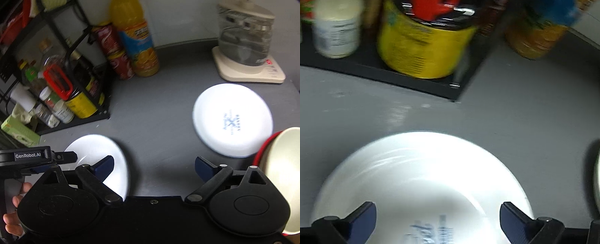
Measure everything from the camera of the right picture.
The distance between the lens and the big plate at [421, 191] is 0.235 m.
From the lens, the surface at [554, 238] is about 0.080 m away.
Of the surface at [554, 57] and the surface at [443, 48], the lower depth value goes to the surface at [443, 48].
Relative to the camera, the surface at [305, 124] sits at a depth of 0.235 m.
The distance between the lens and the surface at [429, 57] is 0.244 m.
